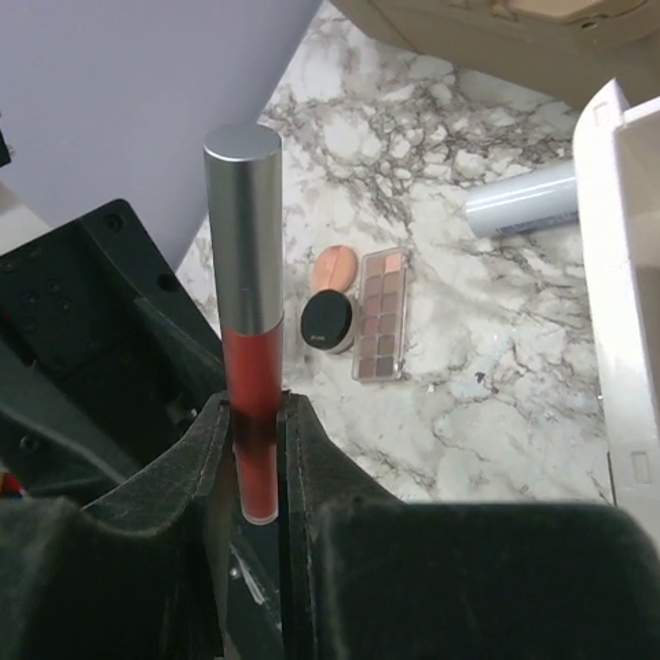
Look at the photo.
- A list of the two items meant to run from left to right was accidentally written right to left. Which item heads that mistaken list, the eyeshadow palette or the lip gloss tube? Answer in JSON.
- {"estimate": "the eyeshadow palette"}
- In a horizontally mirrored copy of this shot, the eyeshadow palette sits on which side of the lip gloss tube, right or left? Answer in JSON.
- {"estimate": "left"}
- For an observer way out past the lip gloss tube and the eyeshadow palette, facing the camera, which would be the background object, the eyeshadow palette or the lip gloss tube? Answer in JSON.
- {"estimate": "the lip gloss tube"}
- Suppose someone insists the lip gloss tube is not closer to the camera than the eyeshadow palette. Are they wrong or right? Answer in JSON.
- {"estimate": "wrong"}
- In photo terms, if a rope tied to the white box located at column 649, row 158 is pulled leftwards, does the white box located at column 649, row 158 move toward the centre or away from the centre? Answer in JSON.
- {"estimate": "toward the centre"}
